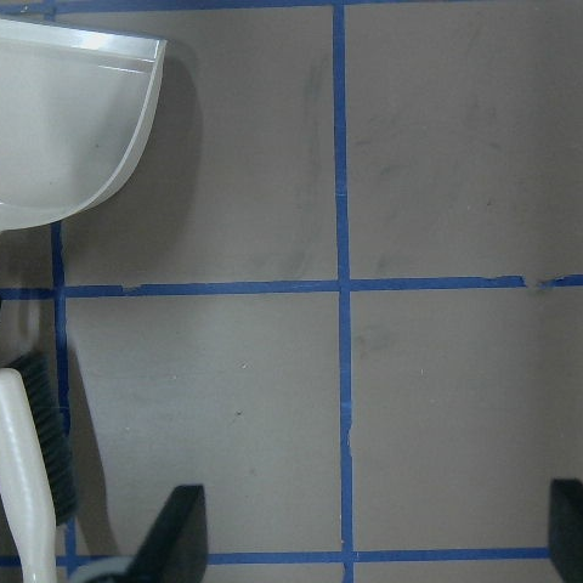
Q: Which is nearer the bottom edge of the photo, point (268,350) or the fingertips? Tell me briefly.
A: The fingertips are closer to the bottom edge than point (268,350).
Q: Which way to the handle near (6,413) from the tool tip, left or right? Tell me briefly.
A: The answer is left.
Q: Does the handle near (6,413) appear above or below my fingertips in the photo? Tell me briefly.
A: In the photo, the handle near (6,413) is above the fingertips.
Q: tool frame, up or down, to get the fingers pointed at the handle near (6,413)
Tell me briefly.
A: You'd move down.
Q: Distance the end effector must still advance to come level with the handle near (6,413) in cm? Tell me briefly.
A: Looks like 26.1 centimetres.
